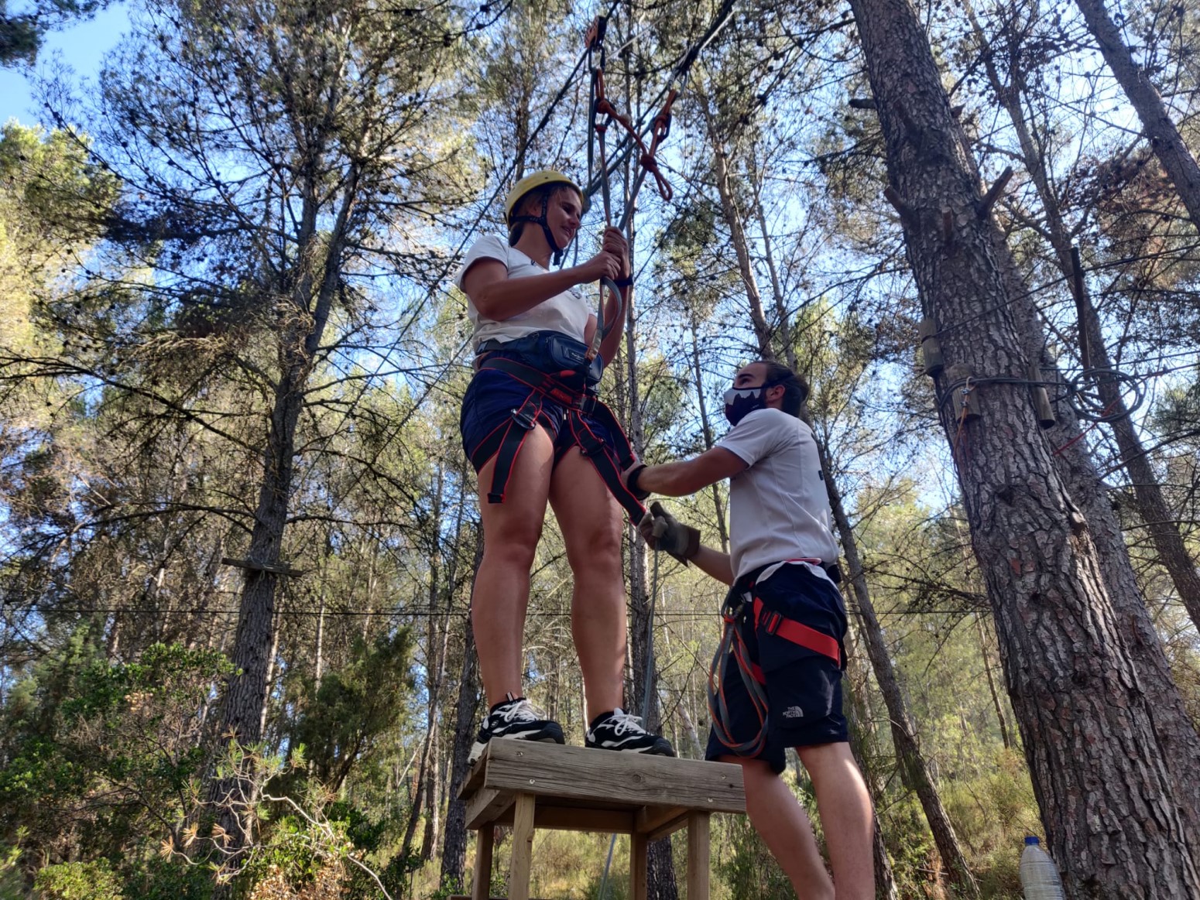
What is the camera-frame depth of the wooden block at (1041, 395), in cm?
307.8
